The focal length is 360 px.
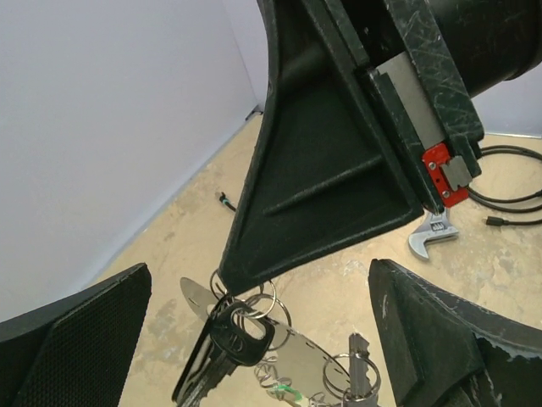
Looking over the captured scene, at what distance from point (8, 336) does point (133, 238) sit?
2.259 ft

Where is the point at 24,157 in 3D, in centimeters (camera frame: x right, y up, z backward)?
(-38.5, 7.2, -57.8)

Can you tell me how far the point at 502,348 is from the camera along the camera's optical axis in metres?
0.061

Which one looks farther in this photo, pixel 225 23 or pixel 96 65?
pixel 225 23

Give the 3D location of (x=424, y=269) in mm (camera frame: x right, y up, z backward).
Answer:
(209, -89, -485)

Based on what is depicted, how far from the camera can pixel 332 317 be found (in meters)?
0.476

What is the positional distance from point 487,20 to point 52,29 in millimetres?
657

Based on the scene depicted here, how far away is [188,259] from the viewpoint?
636 millimetres

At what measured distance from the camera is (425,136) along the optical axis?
0.346 feet

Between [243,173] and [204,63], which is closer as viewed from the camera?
[243,173]

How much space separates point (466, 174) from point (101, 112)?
0.678 metres

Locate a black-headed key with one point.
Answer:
(241, 335)

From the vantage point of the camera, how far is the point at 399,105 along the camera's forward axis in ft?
0.342

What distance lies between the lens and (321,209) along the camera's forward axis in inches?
5.13

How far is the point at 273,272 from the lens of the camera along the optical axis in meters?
0.137

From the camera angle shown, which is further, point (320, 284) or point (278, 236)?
point (320, 284)

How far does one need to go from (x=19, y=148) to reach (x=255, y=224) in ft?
1.920

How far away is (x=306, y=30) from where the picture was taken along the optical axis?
11.2 centimetres
